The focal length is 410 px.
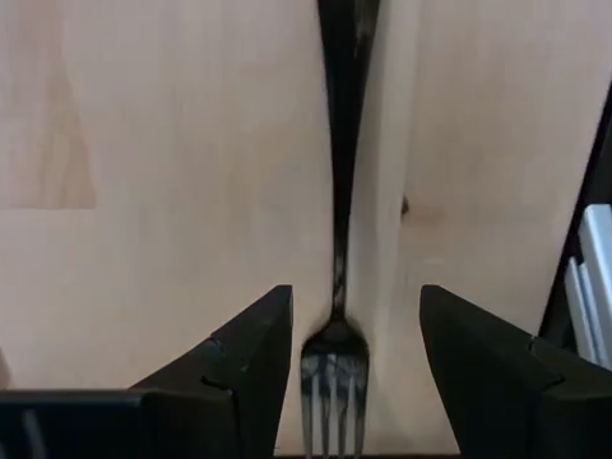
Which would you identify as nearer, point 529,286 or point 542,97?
point 542,97

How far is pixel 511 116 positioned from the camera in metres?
0.11

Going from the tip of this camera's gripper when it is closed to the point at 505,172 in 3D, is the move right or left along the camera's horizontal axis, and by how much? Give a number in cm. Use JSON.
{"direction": "right", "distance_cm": 4.5}

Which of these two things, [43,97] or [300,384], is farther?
[300,384]

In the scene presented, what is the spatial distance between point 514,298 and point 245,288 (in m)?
0.09

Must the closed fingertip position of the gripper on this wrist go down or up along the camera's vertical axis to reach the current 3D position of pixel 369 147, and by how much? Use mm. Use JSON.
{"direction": "up", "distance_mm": 43}

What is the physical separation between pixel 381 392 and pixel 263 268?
0.226ft

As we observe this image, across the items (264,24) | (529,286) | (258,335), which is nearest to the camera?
(258,335)

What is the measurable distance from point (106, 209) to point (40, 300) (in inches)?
1.66

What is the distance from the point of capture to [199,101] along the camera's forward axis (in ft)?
0.36

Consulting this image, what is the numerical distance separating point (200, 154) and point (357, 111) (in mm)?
45

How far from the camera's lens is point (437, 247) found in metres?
0.13

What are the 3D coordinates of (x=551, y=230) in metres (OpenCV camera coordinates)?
(0.079, 0.000, 0.128)

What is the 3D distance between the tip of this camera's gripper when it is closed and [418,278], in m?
0.03

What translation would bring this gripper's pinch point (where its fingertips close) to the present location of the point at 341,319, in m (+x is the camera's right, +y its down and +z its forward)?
(-0.003, 0.011, 0.032)

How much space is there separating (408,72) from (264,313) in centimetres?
7.3

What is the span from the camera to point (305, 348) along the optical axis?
0.14 m

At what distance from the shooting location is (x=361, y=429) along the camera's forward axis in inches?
6.42

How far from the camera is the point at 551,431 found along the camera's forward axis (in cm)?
5.5

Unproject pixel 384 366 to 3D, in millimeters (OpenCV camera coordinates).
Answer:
(29, 50, 150)

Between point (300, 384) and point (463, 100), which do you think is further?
point (300, 384)

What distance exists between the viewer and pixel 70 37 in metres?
0.10

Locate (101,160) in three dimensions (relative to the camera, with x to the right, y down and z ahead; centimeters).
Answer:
(-5.7, -1.9, 11.8)

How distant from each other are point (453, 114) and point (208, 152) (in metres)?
0.07

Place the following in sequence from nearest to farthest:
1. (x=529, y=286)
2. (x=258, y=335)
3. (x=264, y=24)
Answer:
(x=258, y=335)
(x=264, y=24)
(x=529, y=286)

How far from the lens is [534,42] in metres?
0.11

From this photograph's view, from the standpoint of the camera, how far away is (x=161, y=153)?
11.7 cm
